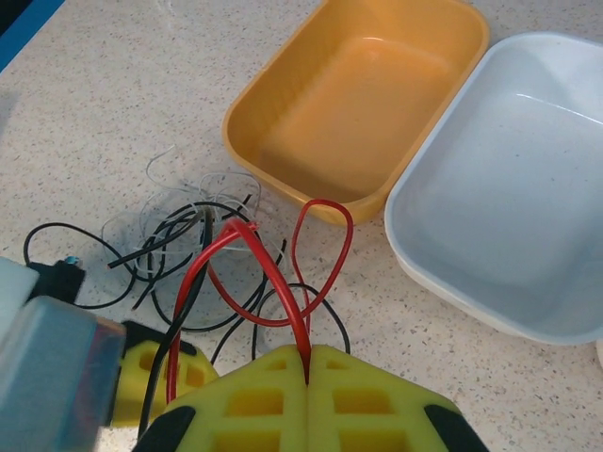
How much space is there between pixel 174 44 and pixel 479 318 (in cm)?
46.8

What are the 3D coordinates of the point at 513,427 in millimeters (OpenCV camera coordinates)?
(150, 142, 261)

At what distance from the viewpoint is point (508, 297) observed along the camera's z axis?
29.1 centimetres

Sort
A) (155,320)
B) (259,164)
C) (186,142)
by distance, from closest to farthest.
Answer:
(155,320), (259,164), (186,142)

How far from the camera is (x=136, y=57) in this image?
472 mm

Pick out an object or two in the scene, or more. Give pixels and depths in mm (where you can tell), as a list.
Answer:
- orange tray [311,122]: 386 mm
- white tray [509,188]: 326 mm
- pale whitish wire [226,177]
- red cable [324,201]

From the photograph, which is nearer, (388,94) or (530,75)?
(530,75)

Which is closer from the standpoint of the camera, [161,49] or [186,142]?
[186,142]

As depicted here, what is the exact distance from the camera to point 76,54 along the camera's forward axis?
1.621 ft

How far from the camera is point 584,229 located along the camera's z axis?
0.301 meters

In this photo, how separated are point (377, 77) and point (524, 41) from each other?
13.7 centimetres

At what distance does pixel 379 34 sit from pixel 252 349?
0.353 m

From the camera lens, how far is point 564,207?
1.021ft

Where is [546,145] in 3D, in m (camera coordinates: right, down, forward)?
(0.224, -0.077, 0.335)

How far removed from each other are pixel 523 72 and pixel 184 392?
0.375 metres

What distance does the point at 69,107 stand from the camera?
457 millimetres

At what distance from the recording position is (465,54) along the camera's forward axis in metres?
0.353

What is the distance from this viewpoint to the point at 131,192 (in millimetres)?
392
